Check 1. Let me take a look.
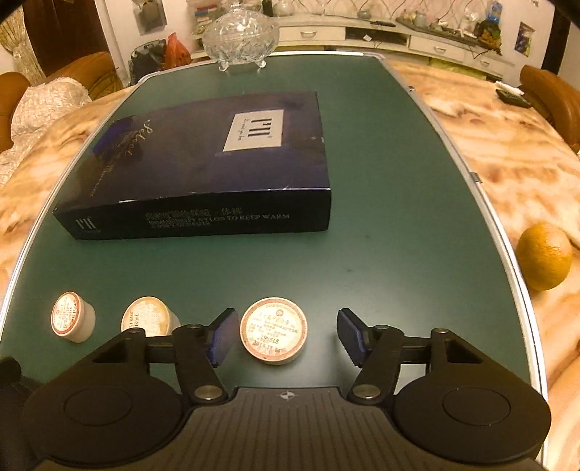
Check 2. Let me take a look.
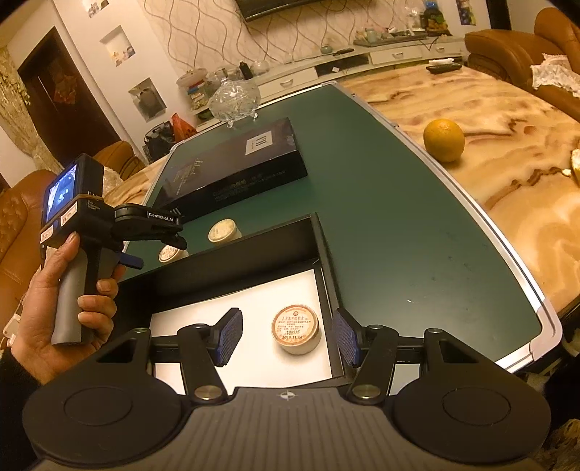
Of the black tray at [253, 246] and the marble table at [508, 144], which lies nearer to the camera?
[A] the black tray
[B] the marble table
[A] the black tray

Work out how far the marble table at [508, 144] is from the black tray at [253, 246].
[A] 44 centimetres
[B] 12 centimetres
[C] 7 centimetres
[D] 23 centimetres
[A] 44 centimetres

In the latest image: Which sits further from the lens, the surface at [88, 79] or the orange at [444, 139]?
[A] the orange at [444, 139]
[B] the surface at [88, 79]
[B] the surface at [88, 79]

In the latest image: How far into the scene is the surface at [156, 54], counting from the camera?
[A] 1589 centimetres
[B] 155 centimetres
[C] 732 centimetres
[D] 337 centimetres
[B] 155 centimetres

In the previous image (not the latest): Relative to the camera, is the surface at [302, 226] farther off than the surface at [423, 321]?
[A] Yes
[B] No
[A] Yes

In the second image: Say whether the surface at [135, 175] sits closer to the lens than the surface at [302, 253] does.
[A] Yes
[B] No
[B] No

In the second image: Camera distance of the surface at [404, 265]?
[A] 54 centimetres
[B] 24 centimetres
[B] 24 centimetres

